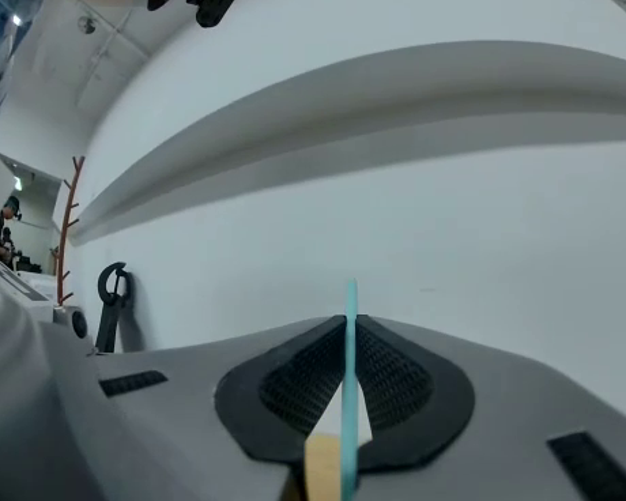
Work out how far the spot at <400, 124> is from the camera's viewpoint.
Roughly 40.1 cm from the viewpoint.
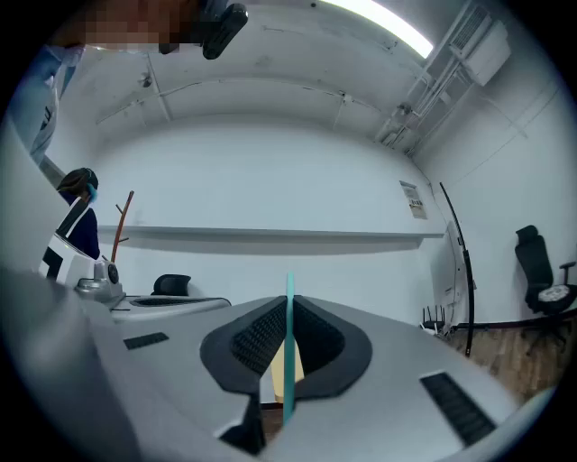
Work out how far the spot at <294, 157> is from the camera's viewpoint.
Roughly 128.5 cm from the viewpoint.
